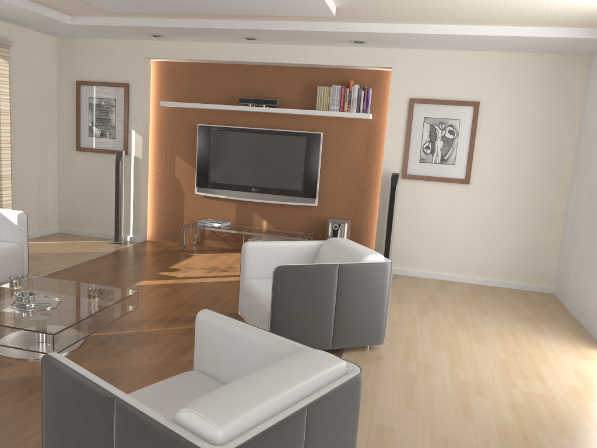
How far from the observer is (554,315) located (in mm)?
4866

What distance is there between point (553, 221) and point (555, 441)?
3.36 metres

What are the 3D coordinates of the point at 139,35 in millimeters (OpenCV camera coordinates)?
(-1836, -2180, 5976)

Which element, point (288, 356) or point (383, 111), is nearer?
point (288, 356)

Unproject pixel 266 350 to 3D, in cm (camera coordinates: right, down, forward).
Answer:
(-13, 52, 213)

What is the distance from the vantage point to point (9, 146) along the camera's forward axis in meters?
5.96

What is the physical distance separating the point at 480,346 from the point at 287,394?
2.78 m

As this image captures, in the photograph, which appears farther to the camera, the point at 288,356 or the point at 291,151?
the point at 291,151

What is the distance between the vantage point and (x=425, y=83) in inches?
222

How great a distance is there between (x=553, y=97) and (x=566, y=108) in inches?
7.2

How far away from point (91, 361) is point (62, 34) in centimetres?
470

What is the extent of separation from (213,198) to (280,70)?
180 centimetres

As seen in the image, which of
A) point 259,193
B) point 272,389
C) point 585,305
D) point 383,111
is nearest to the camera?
point 272,389

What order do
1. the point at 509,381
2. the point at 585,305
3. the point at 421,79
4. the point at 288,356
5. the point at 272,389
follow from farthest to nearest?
the point at 421,79 → the point at 585,305 → the point at 509,381 → the point at 288,356 → the point at 272,389

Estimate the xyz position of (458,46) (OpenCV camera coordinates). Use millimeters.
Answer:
(1639, -1818, 5294)

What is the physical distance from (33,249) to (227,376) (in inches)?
180

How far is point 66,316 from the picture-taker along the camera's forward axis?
3154mm

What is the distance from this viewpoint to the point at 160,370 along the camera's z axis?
3.19m

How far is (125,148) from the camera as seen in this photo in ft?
21.4

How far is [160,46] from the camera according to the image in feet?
20.5

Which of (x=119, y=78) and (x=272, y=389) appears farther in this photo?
(x=119, y=78)

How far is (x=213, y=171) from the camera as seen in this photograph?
6.50 metres

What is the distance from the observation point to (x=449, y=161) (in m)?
5.69
